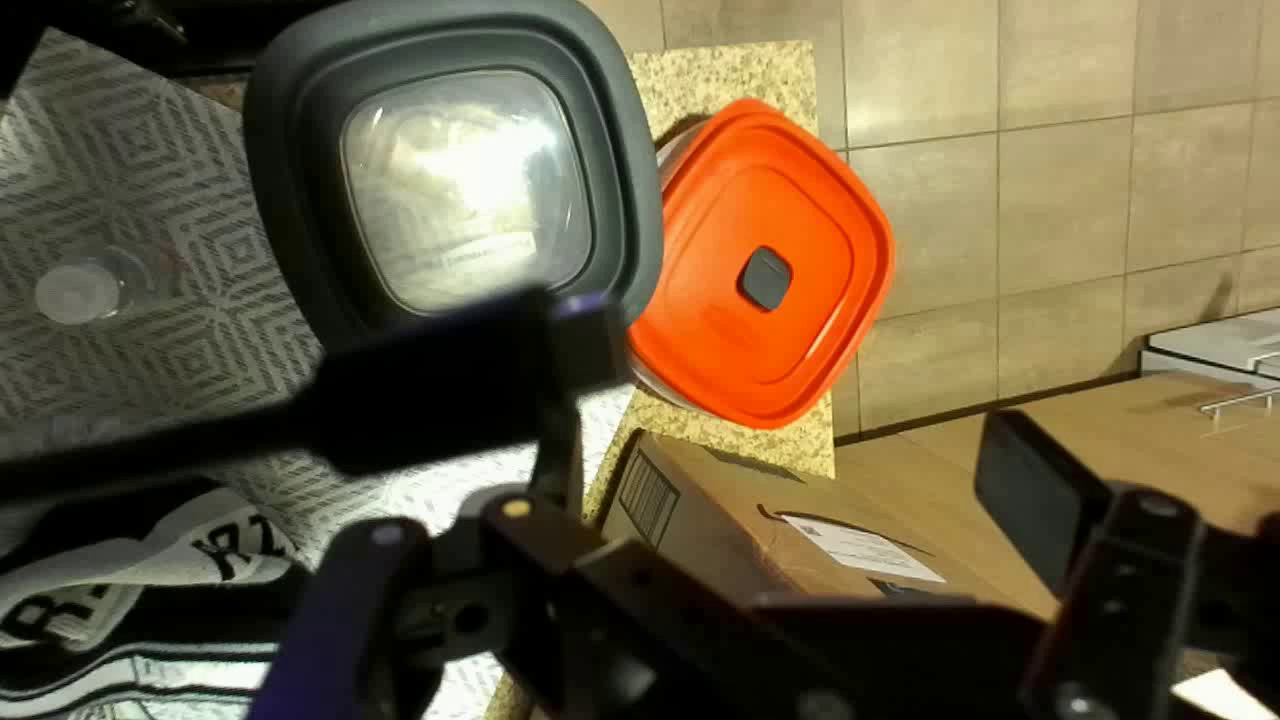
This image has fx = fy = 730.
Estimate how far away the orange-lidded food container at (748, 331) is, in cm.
41.3
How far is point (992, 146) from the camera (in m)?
1.511
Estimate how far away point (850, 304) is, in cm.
45.5
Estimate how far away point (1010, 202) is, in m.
1.556
